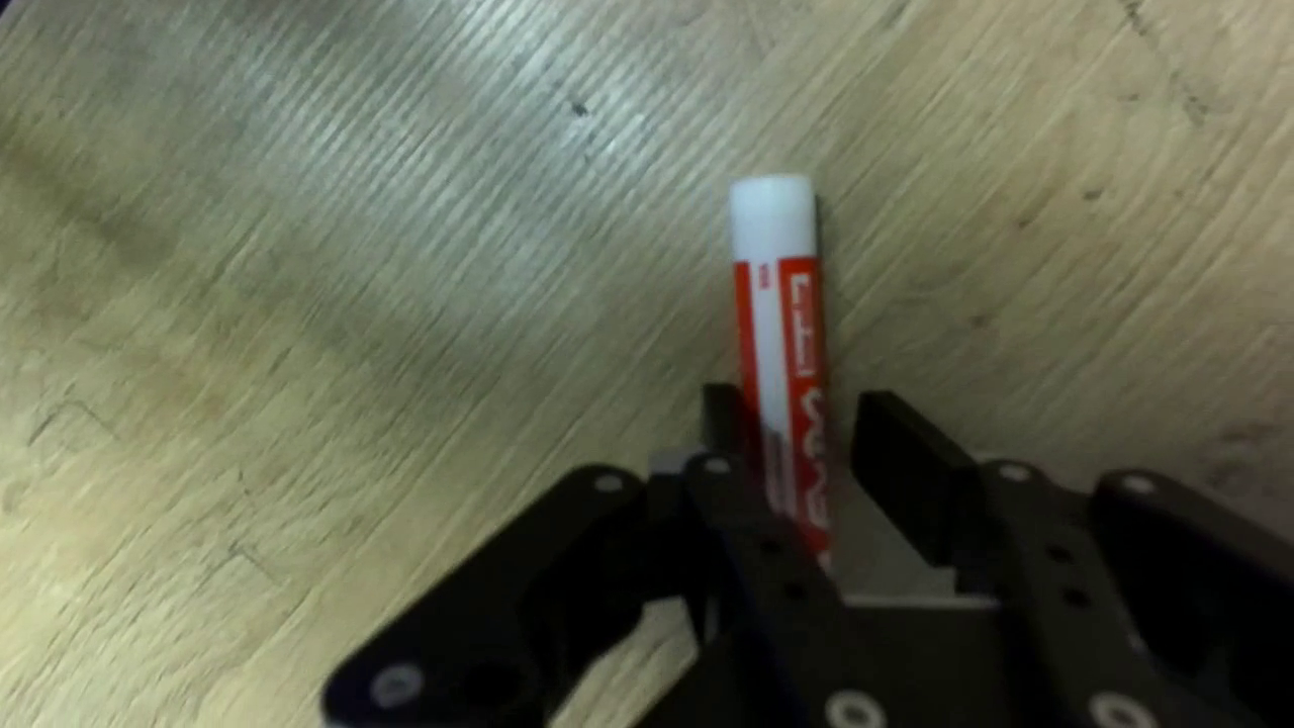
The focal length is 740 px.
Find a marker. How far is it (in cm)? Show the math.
Position in the image: (775, 303)
Edge pixels: (742, 374), (822, 369)
Apparent size = sqrt((822 - 742)^2 + (374 - 369)^2) = 80 px
Physical size: about 1.7 cm
Depth = focal length * physical size / apparent size = 740 * 1.7 / 80 = 15.7 cm
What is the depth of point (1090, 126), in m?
0.16
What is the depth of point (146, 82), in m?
0.18
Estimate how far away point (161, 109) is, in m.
0.18
